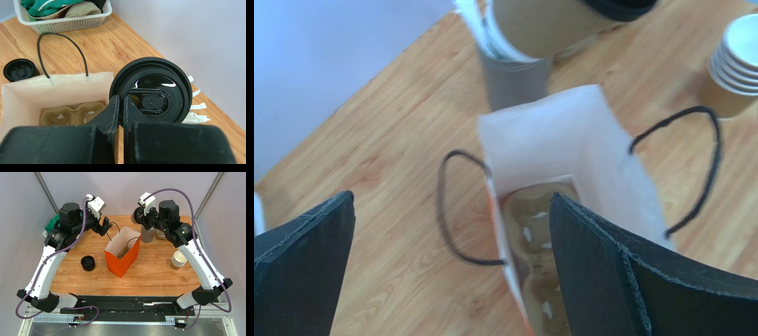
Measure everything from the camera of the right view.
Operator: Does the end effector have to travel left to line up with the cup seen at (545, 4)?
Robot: No
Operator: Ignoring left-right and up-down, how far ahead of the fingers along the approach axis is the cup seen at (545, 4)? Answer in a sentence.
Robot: The fingertips would draw level with the cup seen at (545, 4) after a forward move of 5.2 inches.
